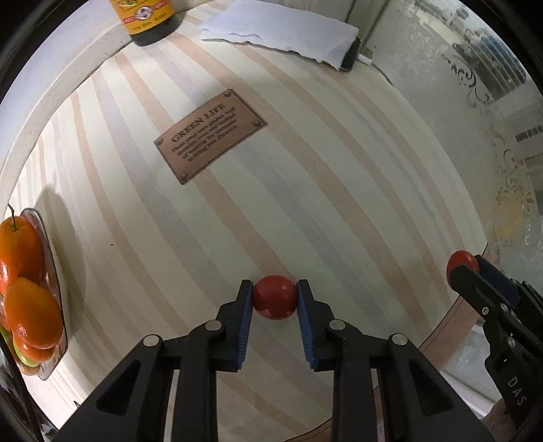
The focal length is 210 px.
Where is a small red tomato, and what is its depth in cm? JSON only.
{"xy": [275, 300], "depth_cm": 10.2}
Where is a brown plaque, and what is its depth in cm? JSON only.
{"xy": [210, 134], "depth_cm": 13.7}
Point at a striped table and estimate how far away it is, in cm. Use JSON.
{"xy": [305, 190], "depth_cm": 13.8}
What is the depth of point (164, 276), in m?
0.130
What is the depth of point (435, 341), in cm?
14.0
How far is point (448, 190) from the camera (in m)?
0.148
